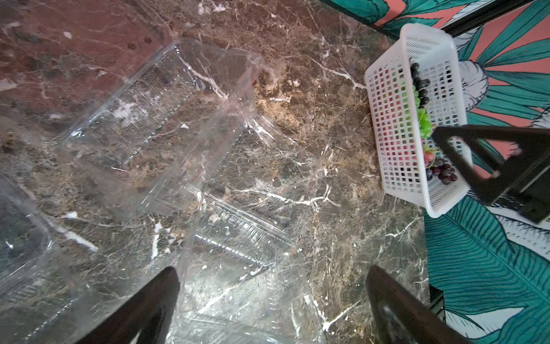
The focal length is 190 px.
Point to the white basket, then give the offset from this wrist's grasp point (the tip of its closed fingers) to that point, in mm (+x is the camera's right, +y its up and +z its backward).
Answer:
(425,45), offset (352, 308, -340)

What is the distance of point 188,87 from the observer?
256mm

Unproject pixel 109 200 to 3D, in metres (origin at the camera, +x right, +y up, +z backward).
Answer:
(-0.174, -0.035, -0.210)

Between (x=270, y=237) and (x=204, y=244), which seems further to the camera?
(x=270, y=237)

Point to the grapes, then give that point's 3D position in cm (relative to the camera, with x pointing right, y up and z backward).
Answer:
(425, 121), at (35.1, 9.4, -43.4)

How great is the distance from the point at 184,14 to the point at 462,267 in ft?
2.835

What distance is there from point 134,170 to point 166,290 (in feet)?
0.593

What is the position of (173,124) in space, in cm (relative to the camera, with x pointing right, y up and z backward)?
(-12.2, 5.0, -24.5)

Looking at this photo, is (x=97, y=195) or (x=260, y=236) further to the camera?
(x=260, y=236)

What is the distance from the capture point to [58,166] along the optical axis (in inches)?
7.51

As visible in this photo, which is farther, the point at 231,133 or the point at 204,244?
the point at 231,133

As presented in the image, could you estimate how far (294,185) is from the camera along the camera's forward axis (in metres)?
0.335

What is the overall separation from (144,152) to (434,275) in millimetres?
844

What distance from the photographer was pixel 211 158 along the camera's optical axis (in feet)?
0.876

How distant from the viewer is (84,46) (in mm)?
205

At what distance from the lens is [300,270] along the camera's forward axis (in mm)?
332

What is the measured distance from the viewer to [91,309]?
0.198 metres

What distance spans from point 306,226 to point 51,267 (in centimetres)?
31.6

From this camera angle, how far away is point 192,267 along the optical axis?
0.814 feet
